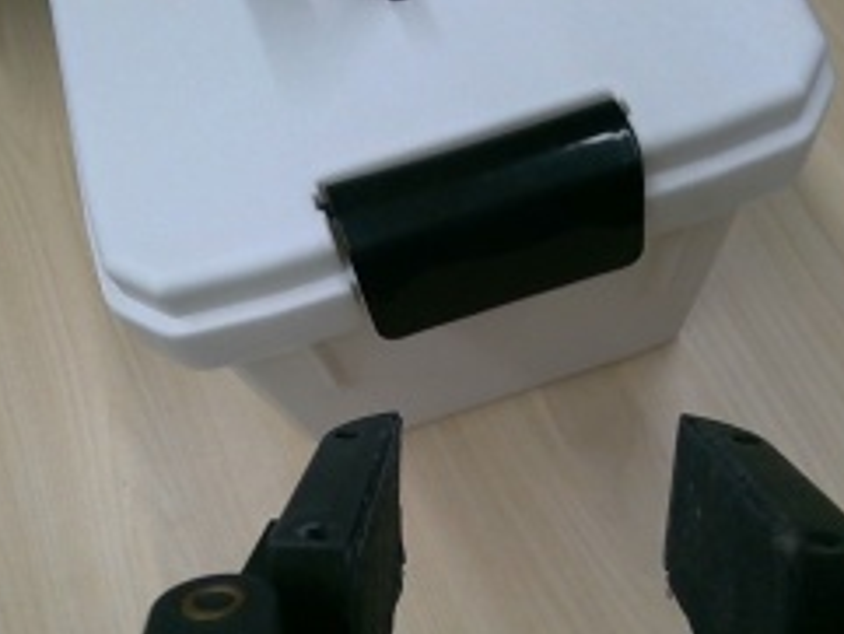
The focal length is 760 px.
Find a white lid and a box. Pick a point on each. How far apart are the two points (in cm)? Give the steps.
White lid: at (243, 96), depth ≈ 17.7 cm
Box: at (418, 187), depth ≈ 16.3 cm
Offset across the image ≈ 4.9 cm
Depth offset = 17.7 − 16.3 = 1.4 cm
Straight-line distance = √(offset across the image² + depth offset²) = √(4.9² + 1.4²) = 5.1 cm
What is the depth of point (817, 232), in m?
0.316
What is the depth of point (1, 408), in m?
0.319
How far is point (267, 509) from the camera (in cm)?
29.5
